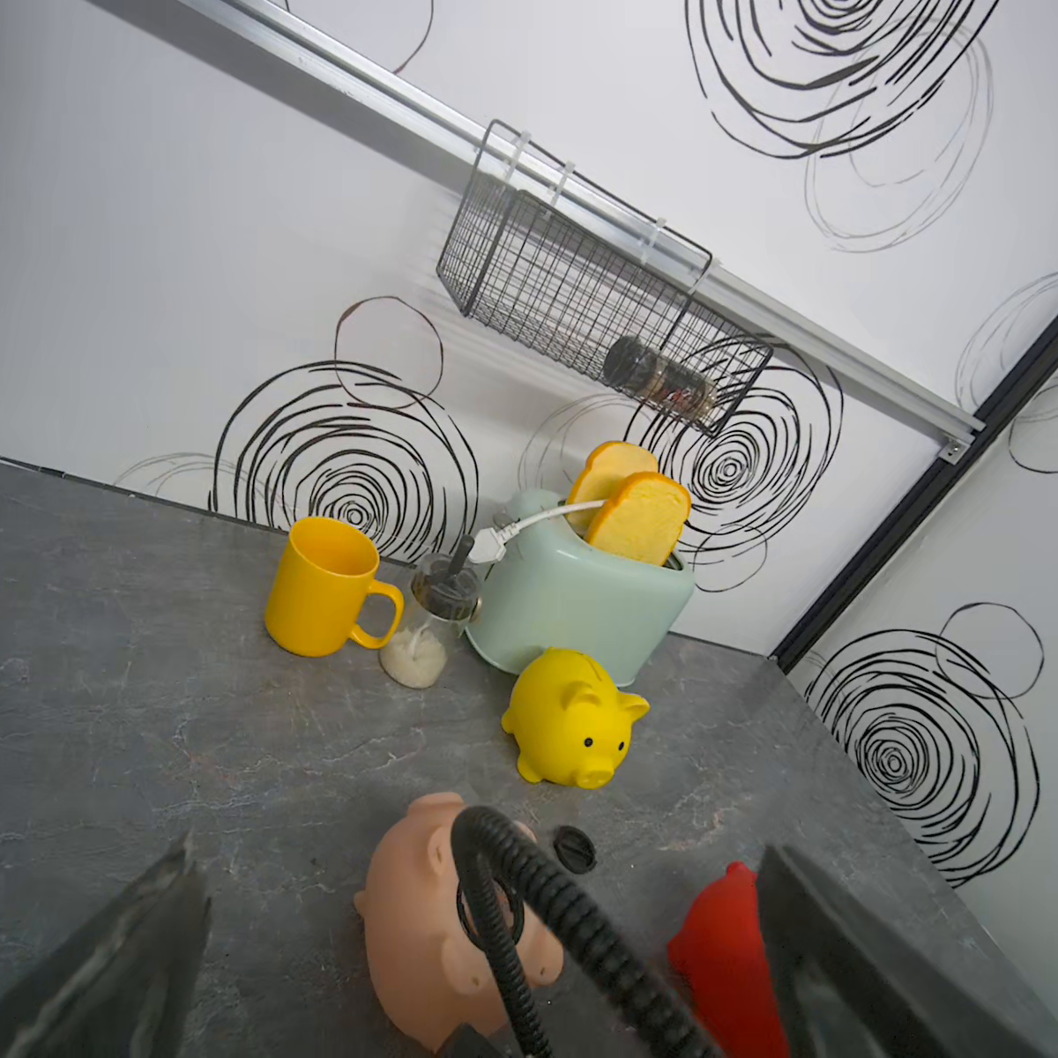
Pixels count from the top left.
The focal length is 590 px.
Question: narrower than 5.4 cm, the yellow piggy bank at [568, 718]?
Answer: Nope

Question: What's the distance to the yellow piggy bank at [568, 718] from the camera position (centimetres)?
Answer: The depth is 50.1 cm.

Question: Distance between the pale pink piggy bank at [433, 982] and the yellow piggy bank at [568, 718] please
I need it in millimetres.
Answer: I'd say 234 mm.

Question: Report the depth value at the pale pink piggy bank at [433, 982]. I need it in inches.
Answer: 11.8 in, roughly.

